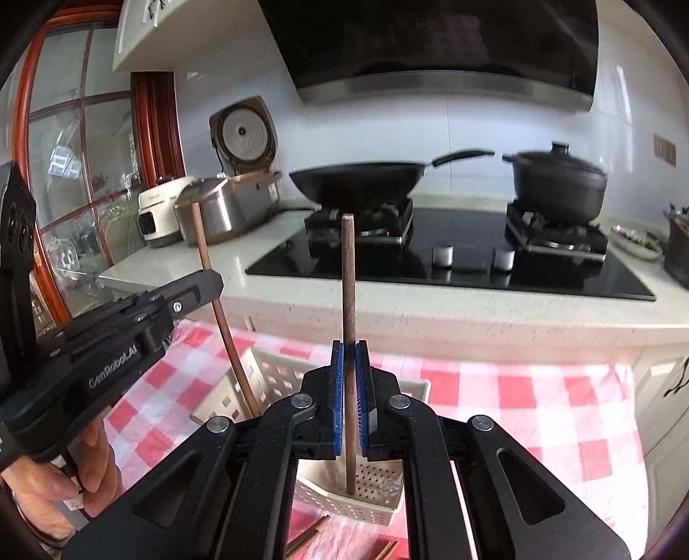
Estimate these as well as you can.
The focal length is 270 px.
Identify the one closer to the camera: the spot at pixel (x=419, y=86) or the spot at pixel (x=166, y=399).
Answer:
spot at pixel (x=166, y=399)
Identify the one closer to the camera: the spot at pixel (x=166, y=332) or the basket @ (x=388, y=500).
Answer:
spot at pixel (x=166, y=332)
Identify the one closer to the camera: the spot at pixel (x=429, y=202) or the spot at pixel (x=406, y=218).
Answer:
spot at pixel (x=406, y=218)
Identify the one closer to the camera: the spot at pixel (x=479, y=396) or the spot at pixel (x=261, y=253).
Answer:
spot at pixel (x=479, y=396)
